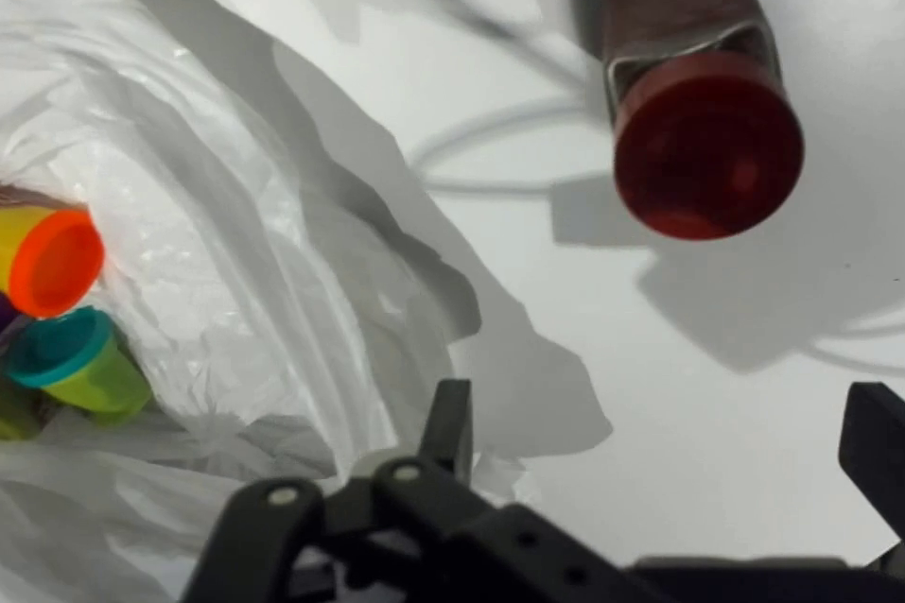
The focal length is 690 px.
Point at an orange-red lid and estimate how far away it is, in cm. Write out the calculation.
Location: (53, 262)
Edges: (15, 306), (94, 227)
Apparent size = √((94 − 15)² + (306 − 227)²) = 112 px
Real size ≈ 4.7 cm
Distance from the camera = focal length × real size / apparent size = 690 × 4.7 / 112 = 29.0 cm
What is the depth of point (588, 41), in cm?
25.3
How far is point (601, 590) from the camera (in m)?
0.082
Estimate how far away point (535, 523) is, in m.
0.095
